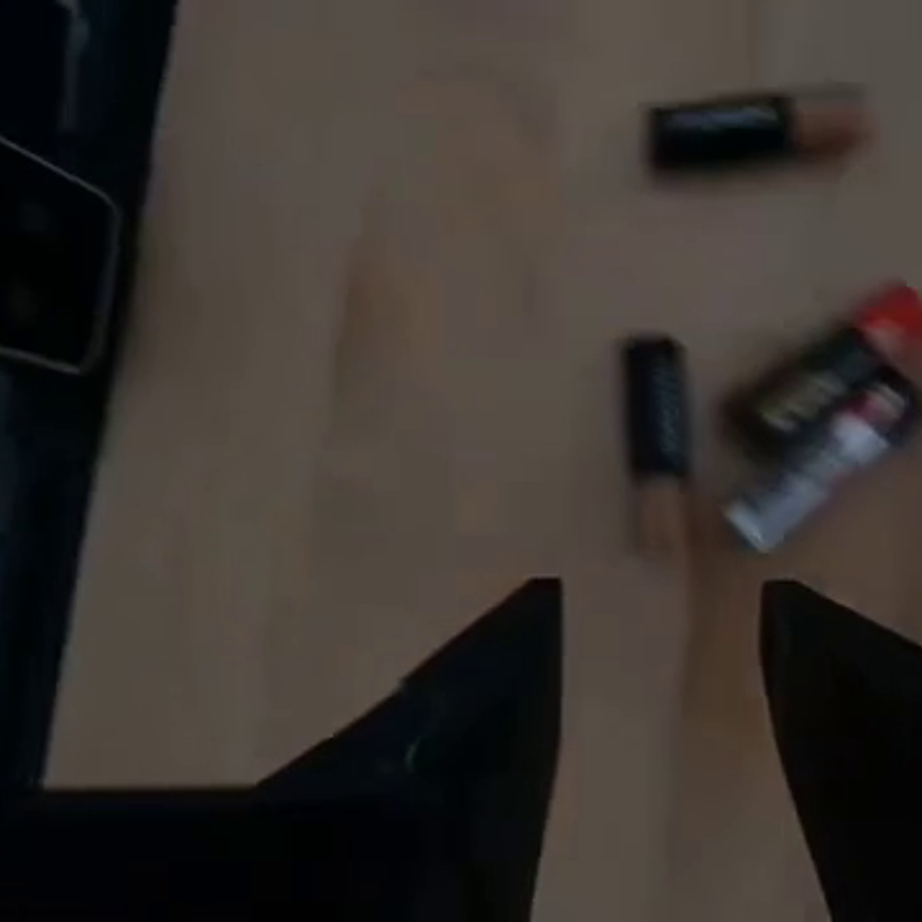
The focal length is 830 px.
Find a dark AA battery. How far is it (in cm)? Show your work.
Location: (779, 411)
Edges: (813, 341), (852, 396)
Size in the image = √((852 − 813)² + (396 − 341)²) = 67 px
True size ≈ 1.5 cm
Distance = focal length × true size / size in the image = 830 × 1.5 / 67 = 18.6 cm
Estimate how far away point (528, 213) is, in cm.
19.3
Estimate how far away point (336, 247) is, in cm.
19.7
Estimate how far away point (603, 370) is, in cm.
19.0
